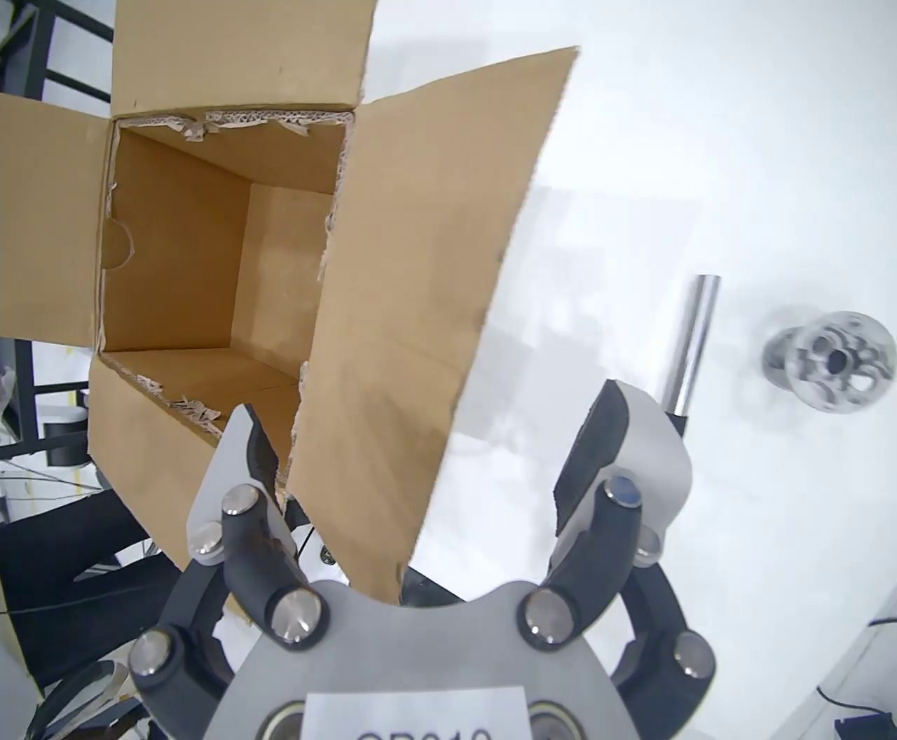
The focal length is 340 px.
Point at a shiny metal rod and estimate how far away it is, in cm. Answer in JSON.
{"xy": [680, 389], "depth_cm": 25.3}
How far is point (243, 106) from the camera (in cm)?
19.6
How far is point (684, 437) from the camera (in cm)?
25.5
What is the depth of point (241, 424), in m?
0.10
